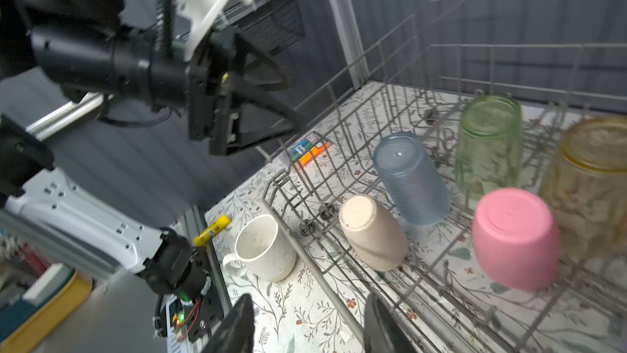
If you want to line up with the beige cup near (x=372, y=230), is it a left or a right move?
Right
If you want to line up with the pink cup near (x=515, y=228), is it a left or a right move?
Right
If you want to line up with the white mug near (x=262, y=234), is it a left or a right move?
Left
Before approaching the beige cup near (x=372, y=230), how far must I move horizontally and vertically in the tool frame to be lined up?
Right by 8.2 centimeters, then down by 11.1 centimeters
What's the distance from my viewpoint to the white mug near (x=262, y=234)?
48.9 centimeters
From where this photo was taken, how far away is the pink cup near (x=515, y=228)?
23.1 centimeters
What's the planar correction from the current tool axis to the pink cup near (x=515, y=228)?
Right by 20.1 centimeters, then down by 6.5 centimeters
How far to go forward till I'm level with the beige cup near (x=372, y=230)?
17.2 centimeters
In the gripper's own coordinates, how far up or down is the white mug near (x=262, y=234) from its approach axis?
Down by 24.4 centimeters
